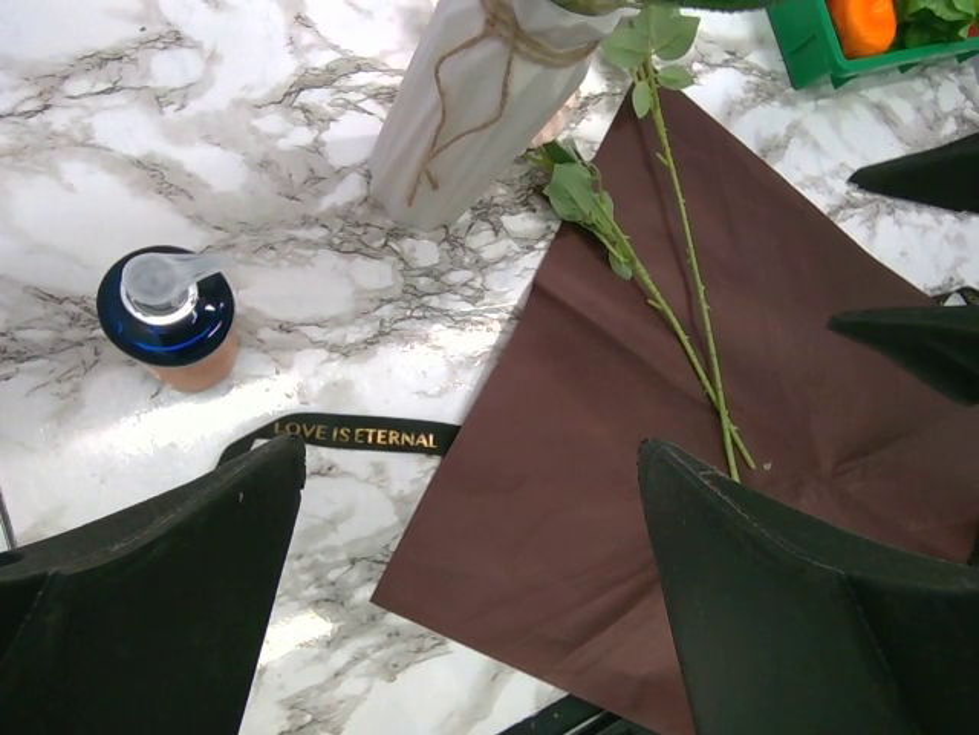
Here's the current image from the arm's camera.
(1) Does the black ribbon at (x=321, y=429) appear on the left or right relative to the tool tip?
Solution: left
(2) I want to know how far the black ribbon at (x=321, y=429) is from the camera. (in cm) Digits only.
Solution: 40.9
